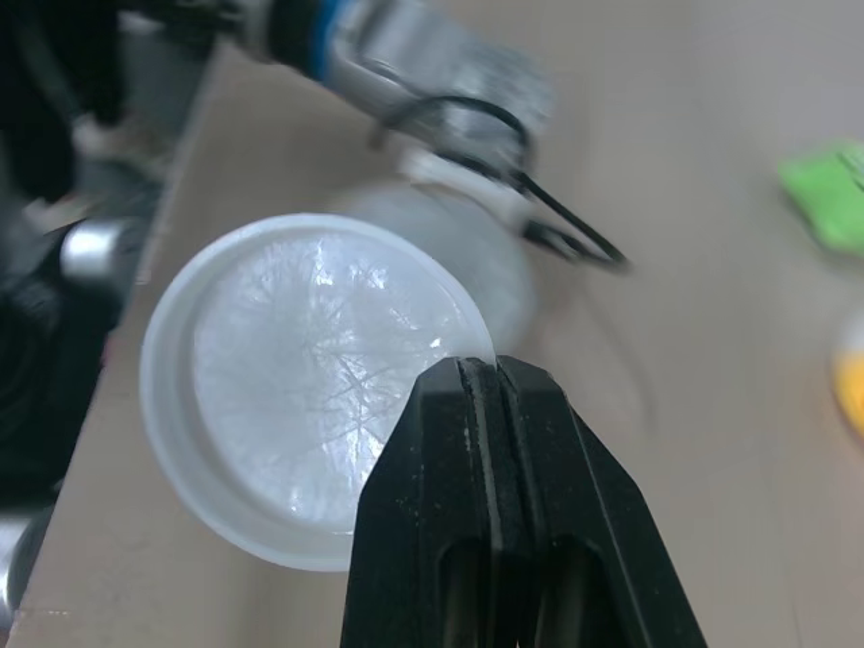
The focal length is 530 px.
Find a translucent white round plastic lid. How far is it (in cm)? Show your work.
Pixel: (292, 338)
Edges: (196, 512), (394, 236)
Apparent size = sqrt((394 - 196)^2 + (512 - 236)^2) = 340 px
Real size: about 6.7 cm
Depth = focal length * real size / apparent size = 530 * 6.7 / 340 = 10.4 cm
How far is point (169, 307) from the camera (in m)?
0.104
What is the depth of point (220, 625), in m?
0.230
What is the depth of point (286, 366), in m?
0.112
